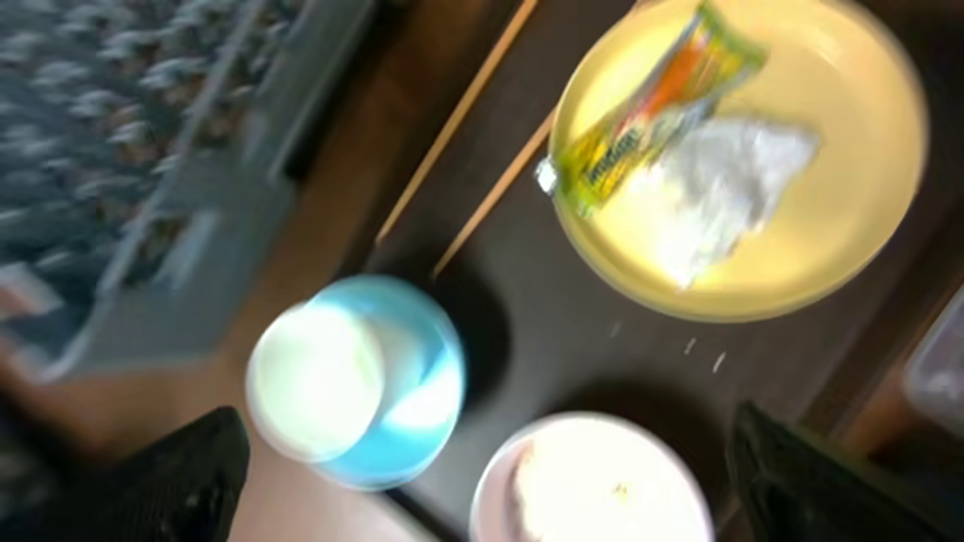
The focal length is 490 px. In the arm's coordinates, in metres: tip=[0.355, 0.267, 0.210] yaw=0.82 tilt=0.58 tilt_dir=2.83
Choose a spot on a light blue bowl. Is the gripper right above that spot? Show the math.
Light blue bowl: pixel (402, 441)
Going straight down, the gripper lands at: (572, 356)
Error right in the image ≈ -0.107 m
Error up in the image ≈ -0.057 m
Image right, in the arm's axes = (cos(yaw), sin(yaw)) = (cos(0.82), sin(0.82)) = (0.682, 0.731)
Image up, in the arm's axes = (-sin(yaw), cos(yaw)) = (-0.731, 0.682)
Move = error right × image right + error up × image up = -0.107 × (0.682, 0.731) + (-0.057) × (-0.731, 0.682) = (-0.031, -0.117) m
Target = tip + move = (0.355, 0.267) + (-0.031, -0.117) = (0.324, 0.150) m
Length of the move = √((-0.031)² + (-0.117)²) = 0.121 m
Lined up (within 0.02 m)? 0.121 ≥ 0.02, so no
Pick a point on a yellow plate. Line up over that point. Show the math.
Yellow plate: pixel (835, 83)
Going straight down, the gripper lands at: (572, 356)
Error right in the image ≈ 0.141 m
Error up in the image ≈ 0.149 m
Image right, in the arm's axes = (cos(yaw), sin(yaw)) = (cos(0.82), sin(0.82)) = (0.682, 0.731)
Image up, in the arm's axes = (-sin(yaw), cos(yaw)) = (-0.731, 0.682)
Move = error right × image right + error up × image up = 0.141 × (0.682, 0.731) + 0.149 × (-0.731, 0.682) = (-0.013, 0.205) m
Target = tip + move = (0.355, 0.267) + (-0.013, 0.205) = (0.342, 0.472) m
Length of the move = √((-0.013)² + 0.205²) = 0.205 m
Lined up to begin with (within 0.02 m)? 0.205 ≥ 0.02, so no
